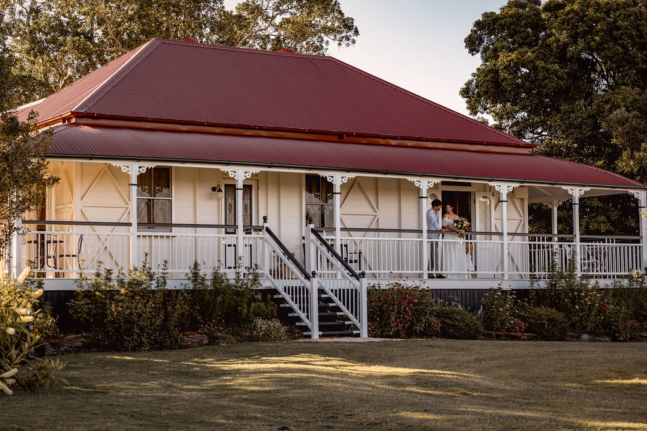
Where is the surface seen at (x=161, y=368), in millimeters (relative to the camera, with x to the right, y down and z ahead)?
(-2315, 2185, 12617)

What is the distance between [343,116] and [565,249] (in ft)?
21.4

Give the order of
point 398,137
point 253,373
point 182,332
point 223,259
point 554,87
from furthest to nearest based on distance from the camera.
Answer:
point 554,87
point 398,137
point 223,259
point 182,332
point 253,373

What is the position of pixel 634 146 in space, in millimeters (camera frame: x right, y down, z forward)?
(10747, -2400, 30500)

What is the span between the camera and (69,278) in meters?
16.5

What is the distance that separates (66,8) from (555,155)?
65.4ft

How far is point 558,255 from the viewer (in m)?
21.4

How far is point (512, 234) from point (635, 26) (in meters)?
14.7

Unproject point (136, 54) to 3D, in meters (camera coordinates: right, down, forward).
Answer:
(-4.89, -4.22, 23.14)

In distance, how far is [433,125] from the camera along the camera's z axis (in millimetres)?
23906

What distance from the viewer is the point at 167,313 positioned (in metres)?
15.8

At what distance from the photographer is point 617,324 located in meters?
18.9

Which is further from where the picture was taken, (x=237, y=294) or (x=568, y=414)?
(x=237, y=294)

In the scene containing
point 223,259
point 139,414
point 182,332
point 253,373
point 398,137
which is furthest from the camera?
point 398,137

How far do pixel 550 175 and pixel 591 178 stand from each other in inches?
46.4

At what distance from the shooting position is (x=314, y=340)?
1622cm

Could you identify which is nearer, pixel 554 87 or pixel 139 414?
pixel 139 414

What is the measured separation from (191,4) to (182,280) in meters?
21.5

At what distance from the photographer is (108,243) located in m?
18.3

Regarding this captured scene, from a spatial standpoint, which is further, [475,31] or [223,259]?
[475,31]

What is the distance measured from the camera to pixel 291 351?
14273 millimetres

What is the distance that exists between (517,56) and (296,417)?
86.9ft

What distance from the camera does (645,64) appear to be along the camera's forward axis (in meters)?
32.1
